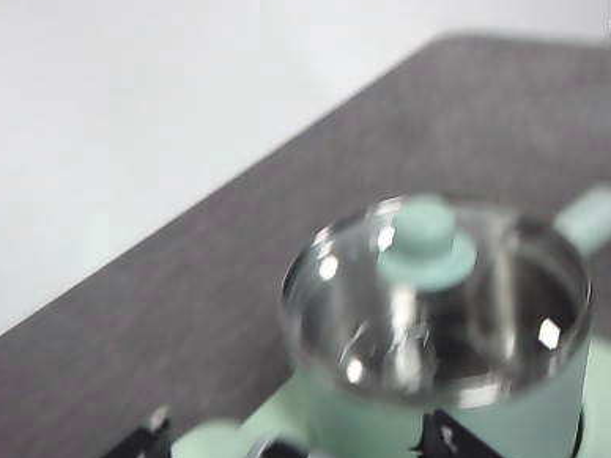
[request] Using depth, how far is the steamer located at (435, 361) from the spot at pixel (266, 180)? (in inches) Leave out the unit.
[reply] 16.3
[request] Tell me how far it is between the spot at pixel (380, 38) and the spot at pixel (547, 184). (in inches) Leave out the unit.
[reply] 14.2
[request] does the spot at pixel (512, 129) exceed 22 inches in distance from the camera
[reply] Yes
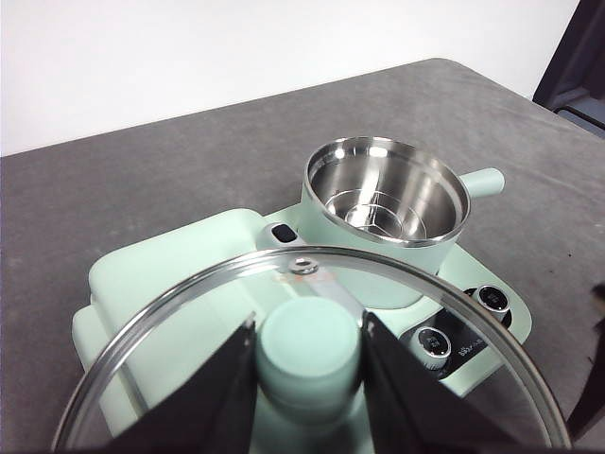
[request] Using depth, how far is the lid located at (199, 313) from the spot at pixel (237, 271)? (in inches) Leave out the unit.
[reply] 7.1
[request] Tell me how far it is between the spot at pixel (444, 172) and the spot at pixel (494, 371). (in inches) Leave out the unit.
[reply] 7.6
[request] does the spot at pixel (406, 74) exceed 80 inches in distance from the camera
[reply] No
